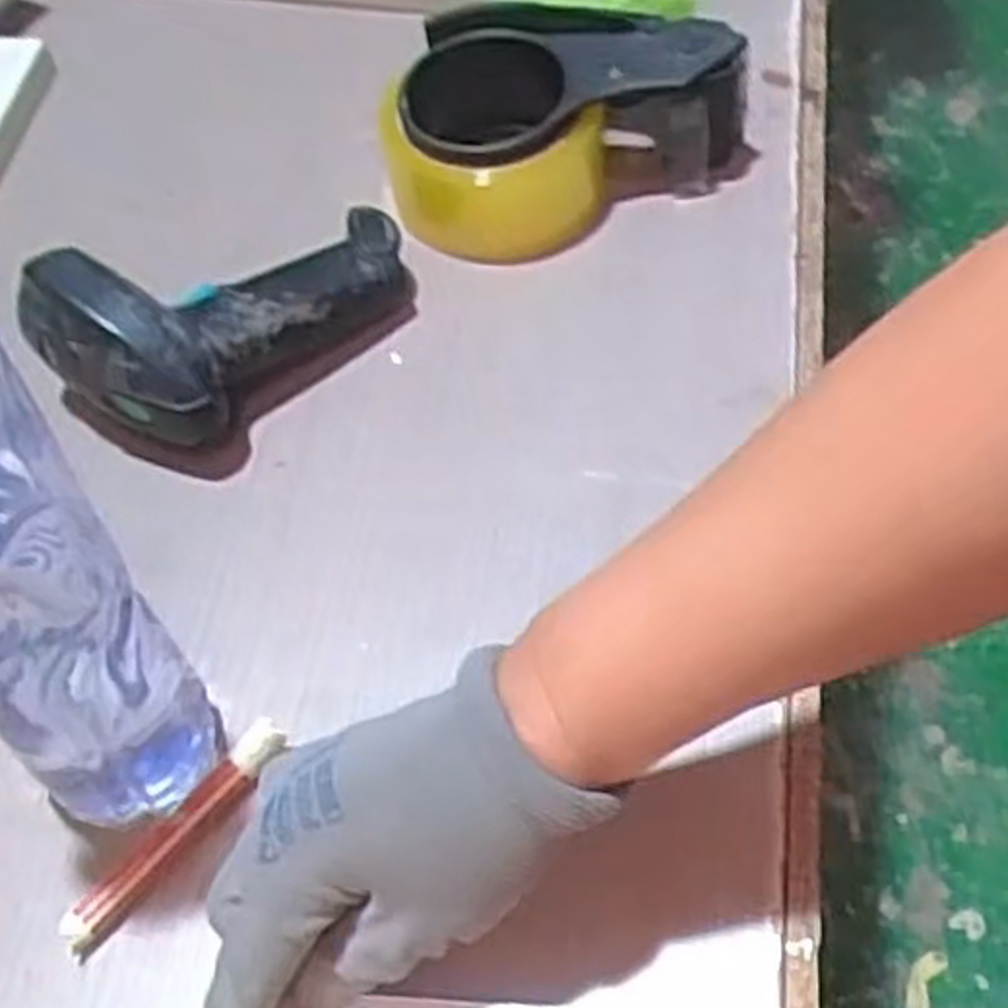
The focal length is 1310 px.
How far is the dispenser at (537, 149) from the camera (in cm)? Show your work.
Edges: (381, 132), (742, 132)
Real span ≈ 16.5 cm
Span in the image = 742 - 381 = 361 px
Distance from the camera = focal length × real span / span in the image = 1310 × 16.5 / 361 = 59.9 cm
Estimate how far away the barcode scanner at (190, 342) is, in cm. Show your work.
Edges: (21, 335), (414, 280)
Real span ≈ 16.7 cm
Span in the image = √((414 - 21)² + (335 - 280)²) = 397 px
Distance from the camera = focal length × real span / span in the image = 1310 × 16.7 / 397 = 55.1 cm
